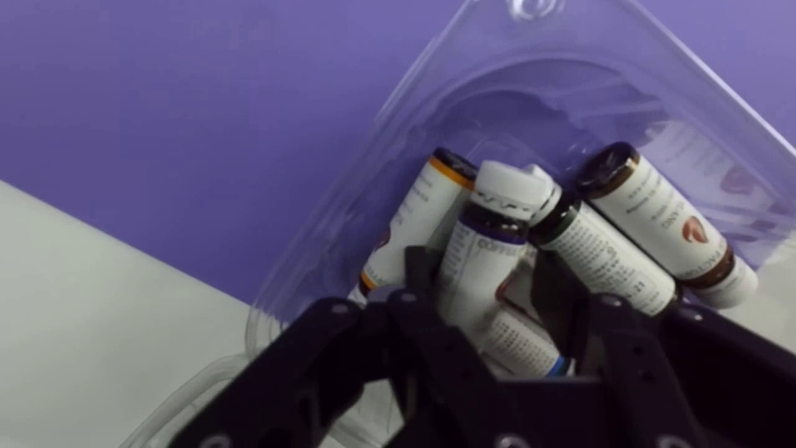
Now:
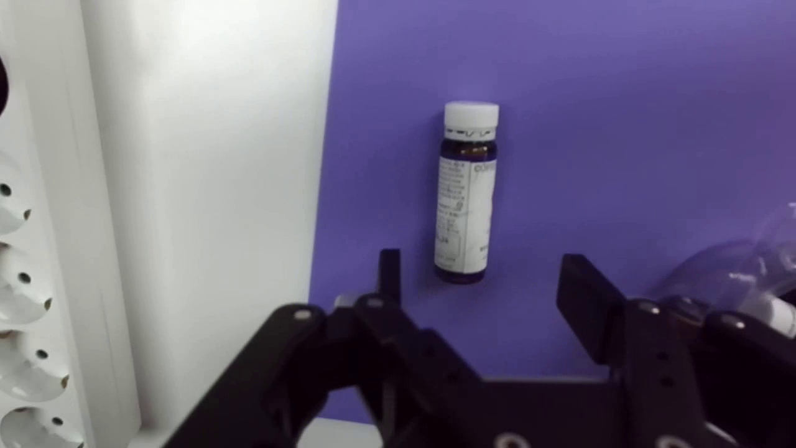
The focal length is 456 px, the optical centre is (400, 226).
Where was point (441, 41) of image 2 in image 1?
out of view
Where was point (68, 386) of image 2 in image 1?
out of view
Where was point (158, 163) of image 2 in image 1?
out of view
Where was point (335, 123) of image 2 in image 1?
out of view
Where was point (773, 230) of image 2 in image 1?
[571, 89]
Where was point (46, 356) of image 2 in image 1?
out of view
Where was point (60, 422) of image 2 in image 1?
out of view
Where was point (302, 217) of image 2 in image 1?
out of view
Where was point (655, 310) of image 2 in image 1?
on the gripper
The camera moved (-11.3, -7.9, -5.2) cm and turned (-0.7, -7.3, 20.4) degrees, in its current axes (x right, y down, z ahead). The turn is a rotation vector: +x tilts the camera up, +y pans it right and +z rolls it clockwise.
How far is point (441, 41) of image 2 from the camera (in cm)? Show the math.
Match in image 1: out of view, so can't triangulate
Depth by eye: about 18.4 cm
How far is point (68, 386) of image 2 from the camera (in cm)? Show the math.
Match in image 1: out of view, so can't triangulate
Depth by eye: about 21.2 cm
